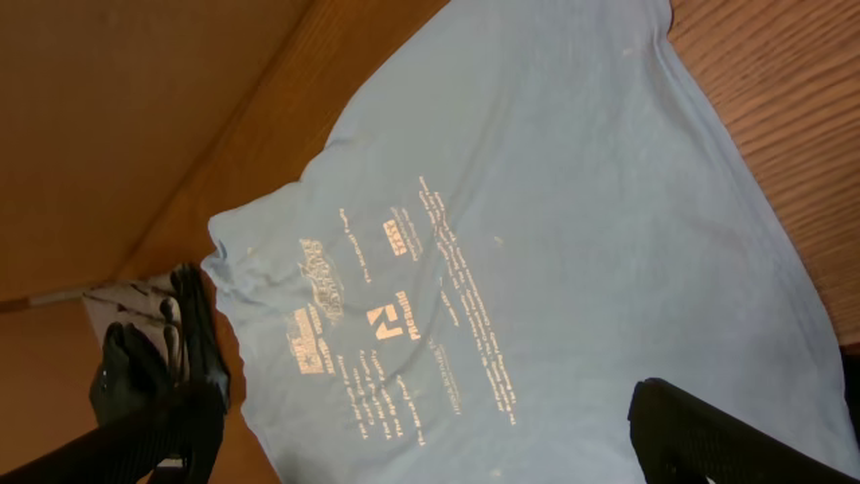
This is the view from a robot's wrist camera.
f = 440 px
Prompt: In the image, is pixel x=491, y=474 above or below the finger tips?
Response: below

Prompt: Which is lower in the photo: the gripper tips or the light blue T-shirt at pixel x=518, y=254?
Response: the gripper tips

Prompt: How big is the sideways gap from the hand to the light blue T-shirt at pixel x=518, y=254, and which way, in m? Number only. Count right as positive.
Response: 0.083

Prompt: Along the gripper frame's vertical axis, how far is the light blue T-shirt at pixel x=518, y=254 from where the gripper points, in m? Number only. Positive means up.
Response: -0.110

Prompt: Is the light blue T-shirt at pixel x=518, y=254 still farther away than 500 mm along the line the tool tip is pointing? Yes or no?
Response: no

